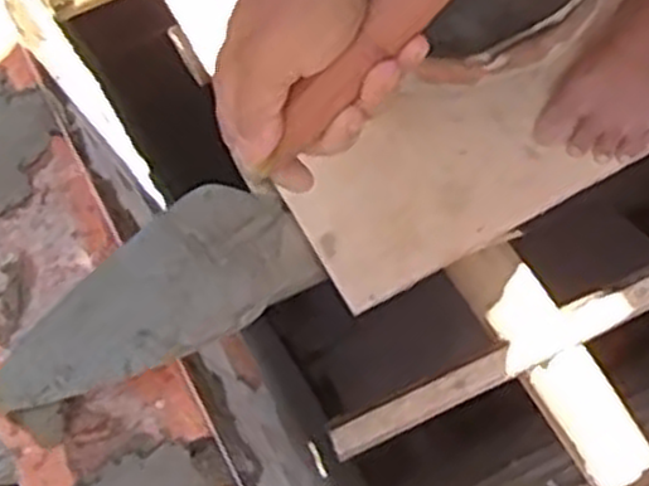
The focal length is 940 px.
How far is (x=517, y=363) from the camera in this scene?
0.861 metres

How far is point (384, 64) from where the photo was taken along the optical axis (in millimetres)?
419

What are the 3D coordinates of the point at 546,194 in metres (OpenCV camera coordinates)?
(0.202, -0.045, 0.853)

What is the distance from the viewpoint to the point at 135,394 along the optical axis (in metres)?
0.500

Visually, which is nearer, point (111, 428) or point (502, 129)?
point (111, 428)

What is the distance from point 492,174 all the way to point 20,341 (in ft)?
1.573

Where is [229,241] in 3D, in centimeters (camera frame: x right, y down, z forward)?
(-4.8, -0.1, 48.7)

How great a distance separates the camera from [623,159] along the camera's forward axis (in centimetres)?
86.2

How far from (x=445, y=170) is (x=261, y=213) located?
15.83 inches

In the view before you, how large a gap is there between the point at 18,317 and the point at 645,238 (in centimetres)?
172.1

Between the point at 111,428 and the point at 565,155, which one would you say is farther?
the point at 565,155

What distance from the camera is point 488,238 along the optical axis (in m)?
0.847

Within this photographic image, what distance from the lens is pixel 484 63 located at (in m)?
0.715

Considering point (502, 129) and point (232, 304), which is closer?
point (232, 304)

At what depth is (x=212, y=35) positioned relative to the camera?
0.901 meters

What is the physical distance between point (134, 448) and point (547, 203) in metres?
0.494

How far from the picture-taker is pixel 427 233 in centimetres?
84.2

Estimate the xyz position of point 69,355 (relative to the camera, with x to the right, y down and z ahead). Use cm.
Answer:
(-13.0, 5.7, 48.9)

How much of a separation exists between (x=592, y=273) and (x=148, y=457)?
165.1 cm

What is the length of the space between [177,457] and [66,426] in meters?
0.059

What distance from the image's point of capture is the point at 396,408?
0.830 meters
